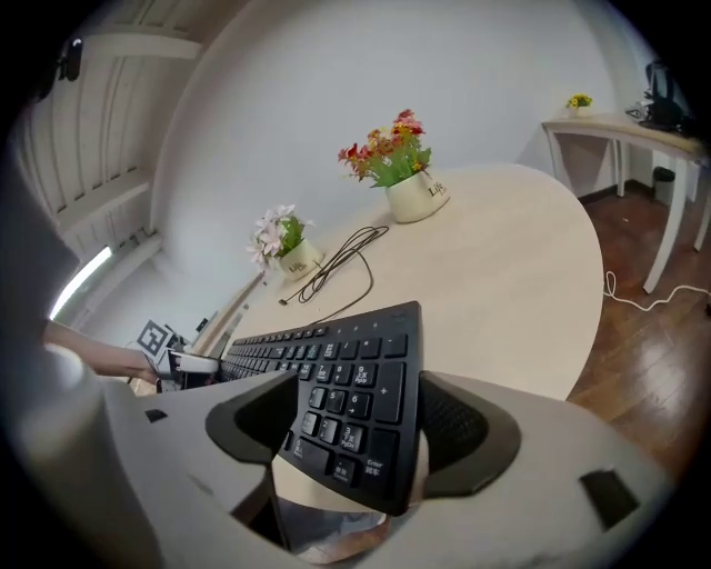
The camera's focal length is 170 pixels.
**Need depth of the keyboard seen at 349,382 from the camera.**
11.4 centimeters or so.

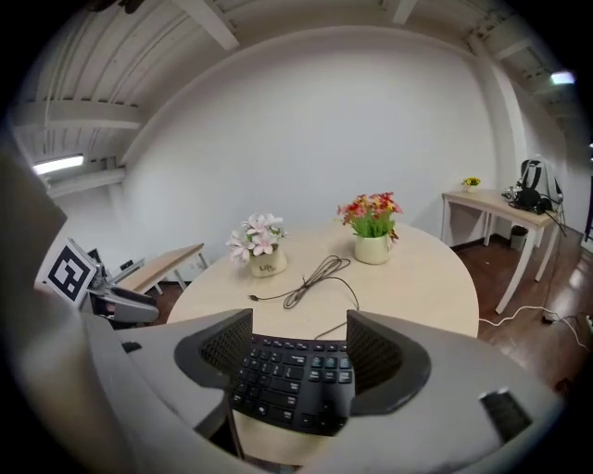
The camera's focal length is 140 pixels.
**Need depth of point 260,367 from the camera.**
16.5 centimeters or so.

